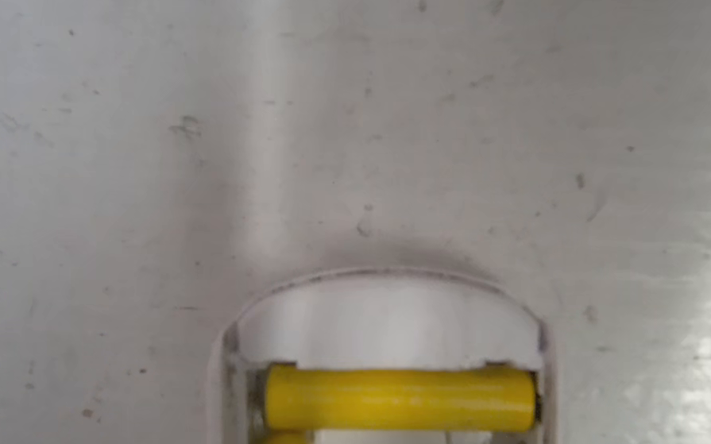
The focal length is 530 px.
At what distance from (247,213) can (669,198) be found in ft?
0.244

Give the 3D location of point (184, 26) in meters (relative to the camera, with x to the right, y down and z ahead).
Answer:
(-0.031, -0.033, 0.106)

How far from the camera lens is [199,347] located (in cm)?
10.2

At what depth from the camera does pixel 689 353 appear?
8.9 centimetres

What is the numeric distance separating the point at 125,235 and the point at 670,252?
3.92 inches

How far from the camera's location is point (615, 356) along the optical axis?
0.091 m

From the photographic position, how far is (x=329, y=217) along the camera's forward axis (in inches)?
3.94

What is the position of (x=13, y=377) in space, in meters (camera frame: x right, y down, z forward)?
(-0.069, 0.030, 0.108)

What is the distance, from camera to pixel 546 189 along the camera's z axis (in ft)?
0.311

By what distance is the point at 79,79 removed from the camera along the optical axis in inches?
4.30

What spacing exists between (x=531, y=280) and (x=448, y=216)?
1.8cm

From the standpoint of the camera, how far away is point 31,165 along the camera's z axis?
0.360 feet

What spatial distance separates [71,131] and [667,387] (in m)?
0.119

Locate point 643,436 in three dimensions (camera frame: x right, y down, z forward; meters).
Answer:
(0.051, 0.035, 0.089)

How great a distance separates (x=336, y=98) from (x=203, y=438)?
66 millimetres

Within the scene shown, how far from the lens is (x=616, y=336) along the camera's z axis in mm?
91

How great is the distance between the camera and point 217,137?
0.104m
